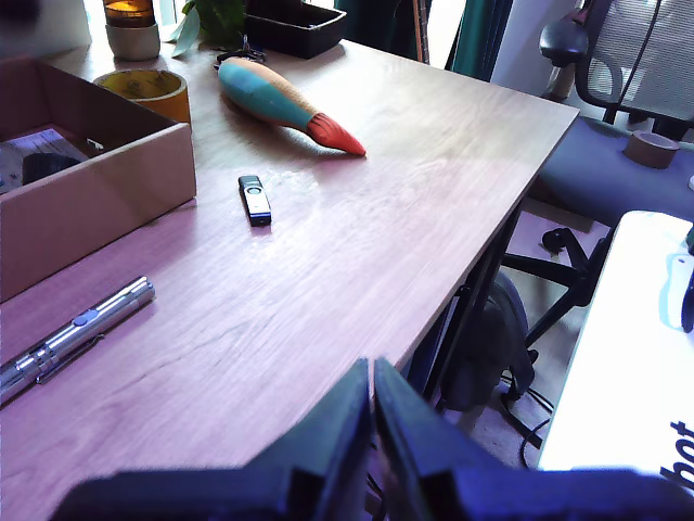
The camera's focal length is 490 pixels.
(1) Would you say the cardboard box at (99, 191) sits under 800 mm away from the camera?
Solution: yes
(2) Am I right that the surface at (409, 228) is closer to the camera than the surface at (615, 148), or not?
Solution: yes
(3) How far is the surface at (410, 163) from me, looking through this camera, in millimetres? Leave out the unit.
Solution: 522
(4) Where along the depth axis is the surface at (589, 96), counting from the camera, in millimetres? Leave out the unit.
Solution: 1329
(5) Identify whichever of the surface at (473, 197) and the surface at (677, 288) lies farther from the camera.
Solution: surface at (473, 197)
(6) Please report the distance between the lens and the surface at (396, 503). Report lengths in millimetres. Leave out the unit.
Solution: 99
